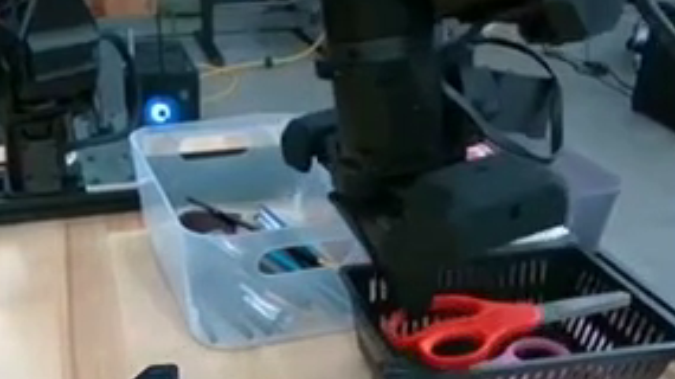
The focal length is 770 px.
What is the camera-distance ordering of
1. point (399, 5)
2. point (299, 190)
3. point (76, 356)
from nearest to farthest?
point (399, 5)
point (76, 356)
point (299, 190)

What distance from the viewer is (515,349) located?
43.2cm

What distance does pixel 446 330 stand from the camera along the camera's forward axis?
41.7cm

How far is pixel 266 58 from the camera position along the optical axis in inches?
162.36

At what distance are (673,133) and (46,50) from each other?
352.1cm

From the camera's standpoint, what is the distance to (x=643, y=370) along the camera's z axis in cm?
40.8

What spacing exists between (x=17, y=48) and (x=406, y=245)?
1.085 ft

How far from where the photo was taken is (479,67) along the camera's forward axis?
407 mm

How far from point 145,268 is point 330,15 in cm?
26.3

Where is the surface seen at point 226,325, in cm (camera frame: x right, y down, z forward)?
(-6.9, 8.3, 46.4)

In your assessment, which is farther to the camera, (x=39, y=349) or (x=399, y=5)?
(x=39, y=349)

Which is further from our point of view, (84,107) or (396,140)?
(84,107)

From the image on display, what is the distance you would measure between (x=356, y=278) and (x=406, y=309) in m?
0.04

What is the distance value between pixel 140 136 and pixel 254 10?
15.203ft

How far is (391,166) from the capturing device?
38.2 cm

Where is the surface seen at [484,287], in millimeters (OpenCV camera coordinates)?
(88, 61, 488)

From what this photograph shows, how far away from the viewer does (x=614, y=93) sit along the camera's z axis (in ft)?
13.72

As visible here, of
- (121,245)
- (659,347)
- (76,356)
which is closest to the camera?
(659,347)

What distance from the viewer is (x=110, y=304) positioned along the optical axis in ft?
1.65

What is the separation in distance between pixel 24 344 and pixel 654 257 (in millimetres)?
2408

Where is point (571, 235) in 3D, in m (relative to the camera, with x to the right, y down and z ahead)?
(0.147, 0.031, 0.517)

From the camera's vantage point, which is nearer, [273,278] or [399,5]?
[399,5]

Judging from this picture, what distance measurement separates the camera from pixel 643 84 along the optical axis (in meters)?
3.86
